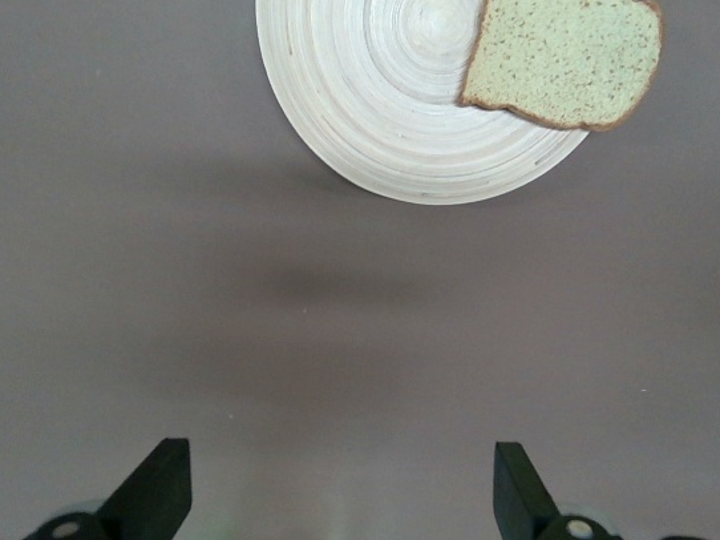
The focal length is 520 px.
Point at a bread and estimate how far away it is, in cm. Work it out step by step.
Position in the image: (566, 47)
Edges: (480, 28), (654, 74)
Size in the image = √((654 − 480)² + (74 − 28)²) = 180 px
Physical size ≈ 14.0 cm
Depth = focal length × physical size ÷ size in the image = 520 × 14.0 ÷ 180 = 40.4 cm
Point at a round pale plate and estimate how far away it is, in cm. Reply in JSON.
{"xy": [368, 13], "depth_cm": 42.3}
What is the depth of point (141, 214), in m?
0.477
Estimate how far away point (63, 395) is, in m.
0.536
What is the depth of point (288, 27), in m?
0.410
